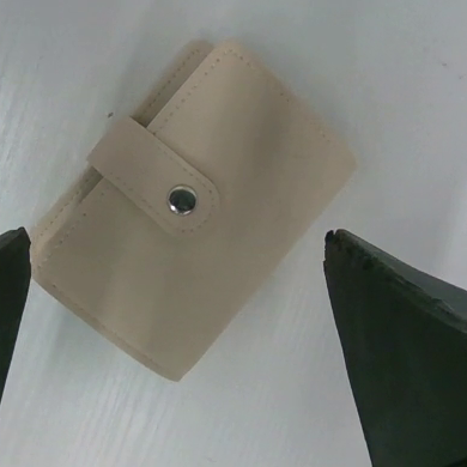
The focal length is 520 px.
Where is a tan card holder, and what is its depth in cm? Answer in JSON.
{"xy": [219, 170], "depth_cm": 17.8}
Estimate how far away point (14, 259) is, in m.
0.14
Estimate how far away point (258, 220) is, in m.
0.18
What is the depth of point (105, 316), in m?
0.18
